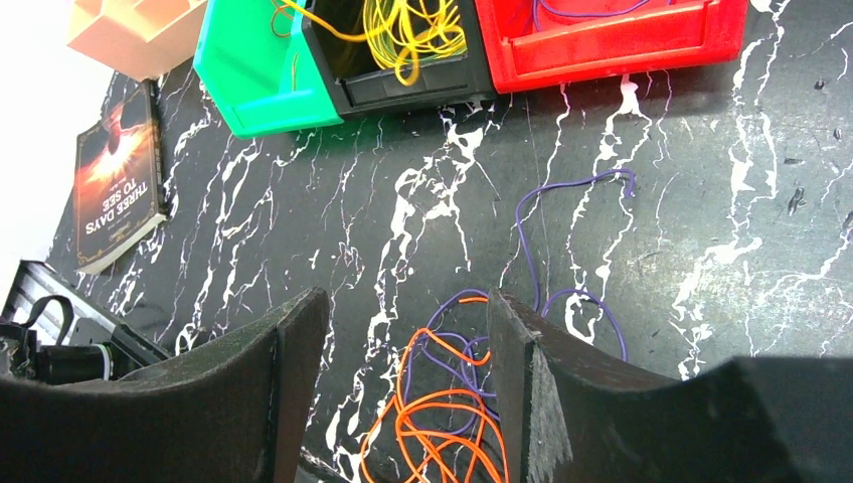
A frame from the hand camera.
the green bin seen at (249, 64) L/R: Left
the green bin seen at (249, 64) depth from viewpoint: 38 cm
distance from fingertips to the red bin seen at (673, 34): 18 cm
